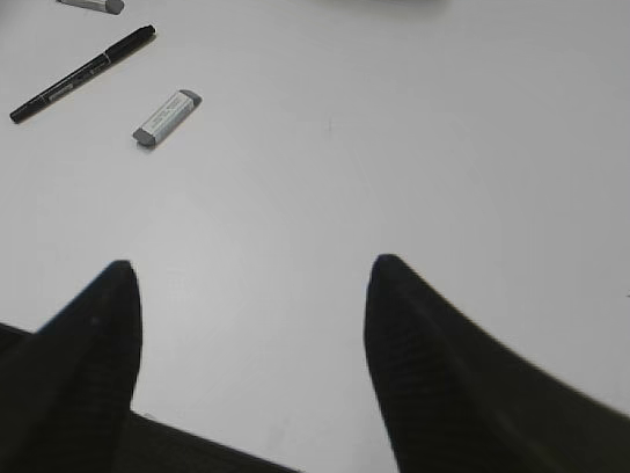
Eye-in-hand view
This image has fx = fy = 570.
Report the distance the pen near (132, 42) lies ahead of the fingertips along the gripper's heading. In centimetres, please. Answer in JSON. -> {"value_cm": 39}
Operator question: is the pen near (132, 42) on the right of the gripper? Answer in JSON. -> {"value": false}
